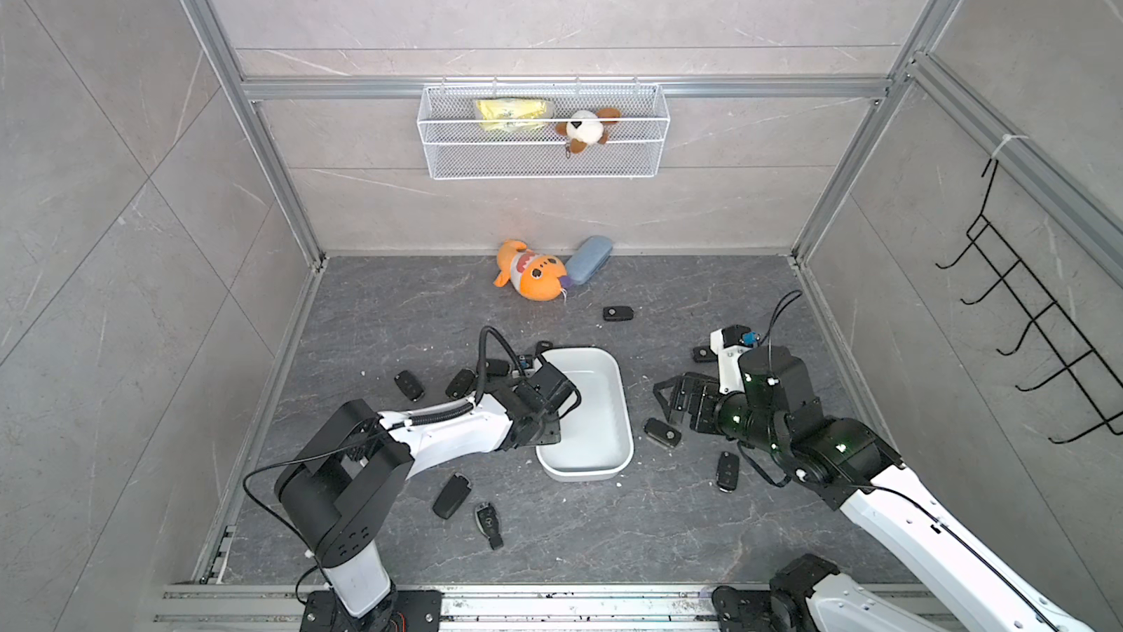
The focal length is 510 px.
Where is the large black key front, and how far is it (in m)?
(453, 494), 0.866 m
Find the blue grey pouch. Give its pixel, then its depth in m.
(591, 254), 1.197 m
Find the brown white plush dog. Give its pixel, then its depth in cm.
(584, 127), 87.2 cm
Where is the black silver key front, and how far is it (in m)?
(487, 521), 0.831 m
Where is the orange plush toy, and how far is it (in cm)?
(533, 276), 107.4 cm
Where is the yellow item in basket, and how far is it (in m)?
(493, 114), 0.856 m
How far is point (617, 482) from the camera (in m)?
0.877
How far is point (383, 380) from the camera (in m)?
1.010
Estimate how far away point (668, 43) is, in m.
0.891
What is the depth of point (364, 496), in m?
0.456
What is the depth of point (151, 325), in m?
0.757
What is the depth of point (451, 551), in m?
0.810
